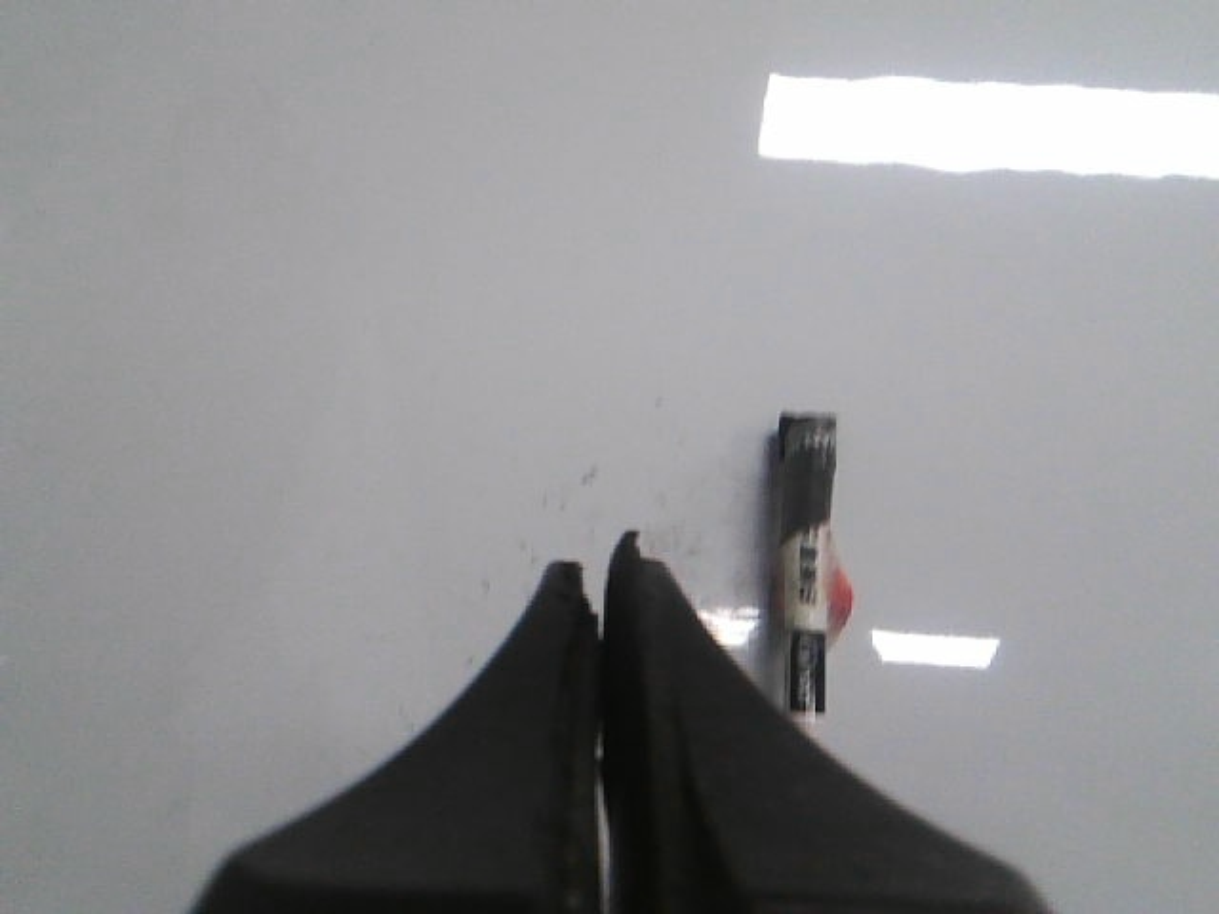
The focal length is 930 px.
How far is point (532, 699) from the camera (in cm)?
8.6
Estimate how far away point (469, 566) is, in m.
0.369
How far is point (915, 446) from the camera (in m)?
0.386
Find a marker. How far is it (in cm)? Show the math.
Location: (806, 433)
Opposite edges: (806, 414), (806, 716)
Apparent span = 716 - 414 = 302 px
Physical span ≈ 11.2 cm
Depth = focal length × physical span / apparent span = 930 × 11.2 / 302 = 34.5 cm
